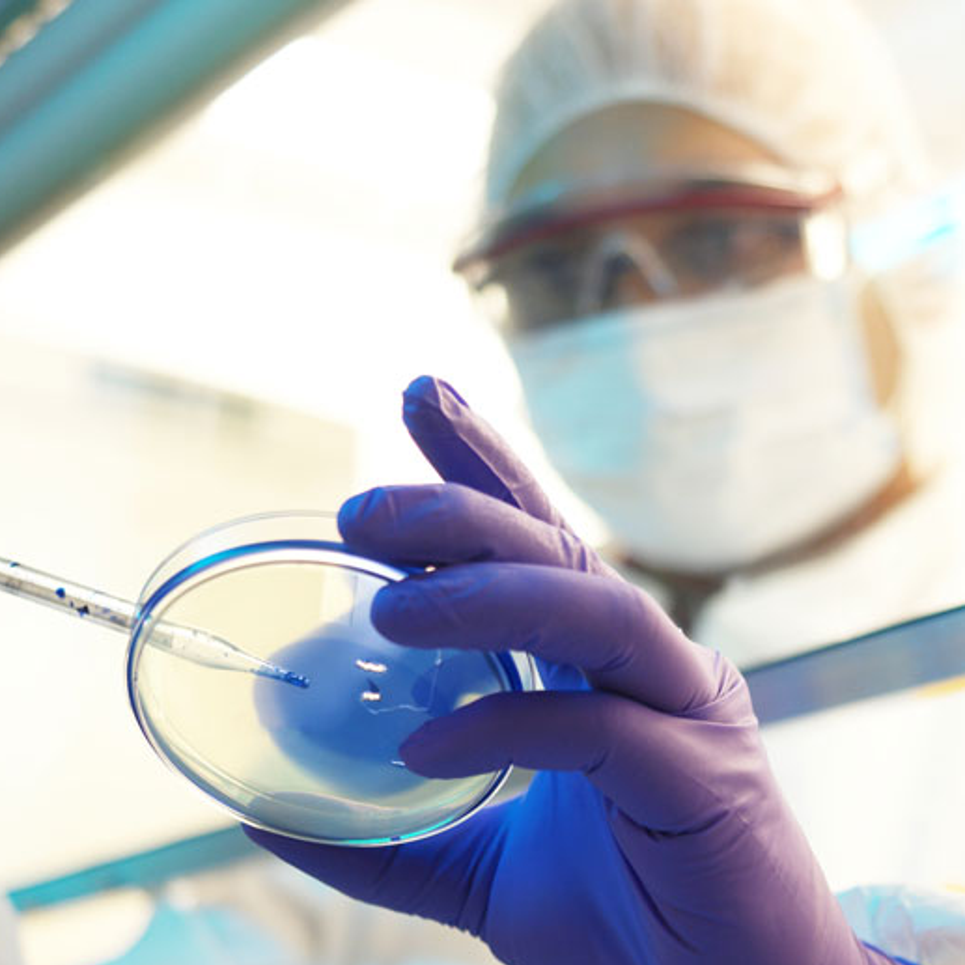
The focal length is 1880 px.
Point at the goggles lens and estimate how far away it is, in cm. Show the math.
Position in the image: (648, 252)
Edge pixels: (465, 275), (842, 230)
Span in pixels = √((842 − 465)² + (275 − 230)²) = 380 px
True span ≈ 14.5 cm
Depth = focal length × true span / span in pixels = 1880 × 14.5 / 380 = 71.7 cm
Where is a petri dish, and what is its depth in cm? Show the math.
Position in the image: (321, 719)
Edge pixels: (153, 573), (471, 812)
Span in pixels = √((471 − 153)² + (812 − 573)²) = 398 px
True span ≈ 9.0 cm
Depth = focal length × true span / span in pixels = 1880 × 9.0 / 398 = 42.5 cm
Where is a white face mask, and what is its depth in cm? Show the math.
Position in the image: (712, 420)
Edge pixels: (532, 417), (895, 424)
Span in pixels = √((895 − 532)² + (424 − 417)²) = 363 px
True span ≈ 14.0 cm
Depth = focal length × true span / span in pixels = 1880 × 14.0 / 363 = 72.5 cm
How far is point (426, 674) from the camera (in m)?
0.425
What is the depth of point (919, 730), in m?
0.661
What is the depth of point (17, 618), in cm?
95.5
